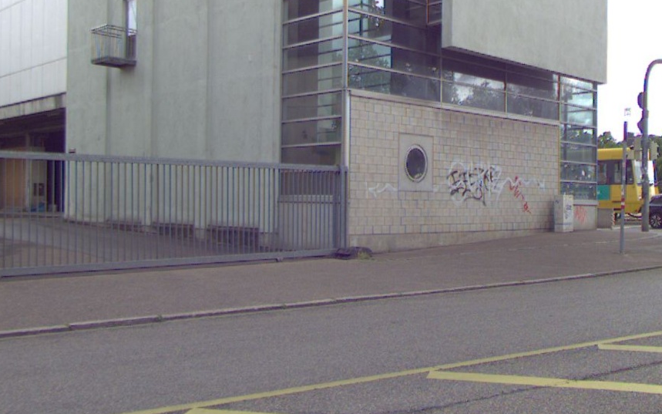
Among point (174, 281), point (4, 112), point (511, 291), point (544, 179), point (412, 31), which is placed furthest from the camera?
point (4, 112)

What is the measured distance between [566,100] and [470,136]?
5.21 meters

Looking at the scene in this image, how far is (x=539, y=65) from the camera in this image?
853 inches

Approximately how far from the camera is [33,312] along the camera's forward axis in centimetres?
923

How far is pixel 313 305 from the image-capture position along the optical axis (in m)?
9.77

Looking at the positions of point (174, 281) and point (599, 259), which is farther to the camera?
point (599, 259)

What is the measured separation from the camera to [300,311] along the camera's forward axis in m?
9.36

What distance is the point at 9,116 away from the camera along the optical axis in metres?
38.5

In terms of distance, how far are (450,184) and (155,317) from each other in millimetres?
12313

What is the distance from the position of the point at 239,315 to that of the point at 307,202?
9.14 metres

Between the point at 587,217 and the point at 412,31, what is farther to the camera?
the point at 587,217

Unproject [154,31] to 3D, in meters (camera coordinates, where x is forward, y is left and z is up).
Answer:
(23.35, 5.40, 5.20)

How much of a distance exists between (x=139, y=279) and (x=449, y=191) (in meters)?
10.5

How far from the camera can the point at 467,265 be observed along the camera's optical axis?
14.3 metres

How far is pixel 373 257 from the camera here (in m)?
15.6

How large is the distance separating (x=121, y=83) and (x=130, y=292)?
1550 cm

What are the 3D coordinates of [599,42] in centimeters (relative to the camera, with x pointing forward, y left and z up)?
(2362, -847, 498)

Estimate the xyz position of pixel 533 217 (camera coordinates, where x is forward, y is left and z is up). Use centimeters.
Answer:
(2323, -626, -33)

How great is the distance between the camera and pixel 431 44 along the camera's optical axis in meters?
19.9

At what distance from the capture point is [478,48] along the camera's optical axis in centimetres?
1943

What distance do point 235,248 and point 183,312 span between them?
7788mm

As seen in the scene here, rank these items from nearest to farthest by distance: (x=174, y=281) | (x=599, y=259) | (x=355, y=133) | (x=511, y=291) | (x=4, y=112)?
1. (x=511, y=291)
2. (x=174, y=281)
3. (x=599, y=259)
4. (x=355, y=133)
5. (x=4, y=112)

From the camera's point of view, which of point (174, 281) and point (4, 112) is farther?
point (4, 112)
